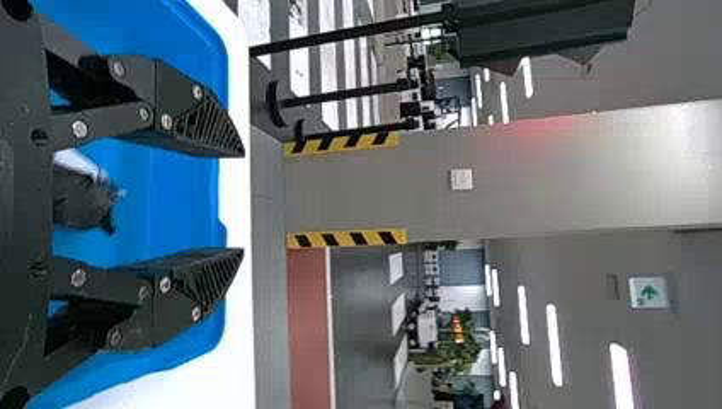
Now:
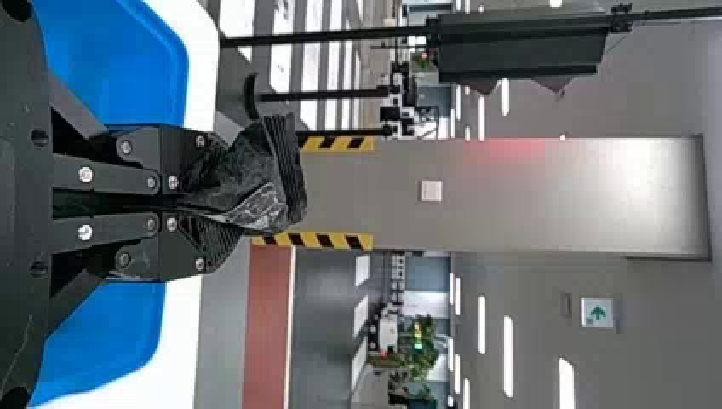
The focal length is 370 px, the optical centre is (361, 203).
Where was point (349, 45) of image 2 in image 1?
[364, 43]
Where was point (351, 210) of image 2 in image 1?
[382, 206]
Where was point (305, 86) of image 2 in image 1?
[324, 88]
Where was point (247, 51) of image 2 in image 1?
[267, 59]
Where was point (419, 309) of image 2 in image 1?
[457, 303]
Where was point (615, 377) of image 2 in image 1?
[675, 359]
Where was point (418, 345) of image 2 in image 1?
[458, 339]
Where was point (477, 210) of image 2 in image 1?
[510, 194]
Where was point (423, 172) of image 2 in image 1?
[450, 161]
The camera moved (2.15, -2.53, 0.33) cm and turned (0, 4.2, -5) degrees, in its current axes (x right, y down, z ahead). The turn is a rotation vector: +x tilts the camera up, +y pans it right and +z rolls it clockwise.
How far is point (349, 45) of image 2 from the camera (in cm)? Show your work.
Match in image 1: (364, 43)
Lens distortion: small
With the camera's turn undone = (364, 43) rotated by (0, -4.2, 5) degrees = (351, 43)
Parallax in x = 351 - 349 = 2 px, too small to triangulate
Depth ≈ 579.9 cm
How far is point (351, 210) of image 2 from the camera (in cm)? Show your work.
Match in image 1: (382, 206)
Lens distortion: small
With the camera's turn undone = (382, 206) rotated by (0, -4.2, 5) degrees = (355, 207)
Parallax in x = 355 - 351 = 4 px, too small to triangulate
Depth ≈ 233.1 cm
